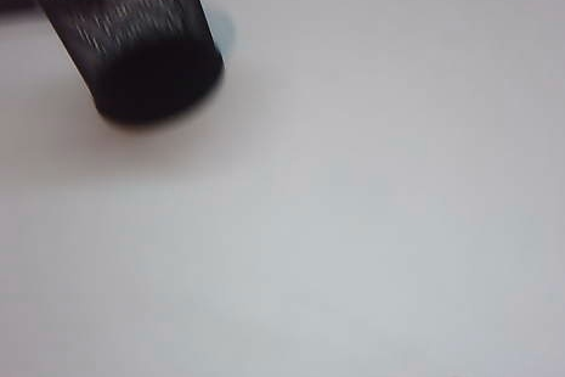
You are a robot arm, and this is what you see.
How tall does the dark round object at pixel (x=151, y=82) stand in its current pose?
Roughly 0.048 m.
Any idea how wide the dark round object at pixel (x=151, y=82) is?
Roughly 0.045 m.
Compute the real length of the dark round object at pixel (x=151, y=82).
Roughly 0.076 m.
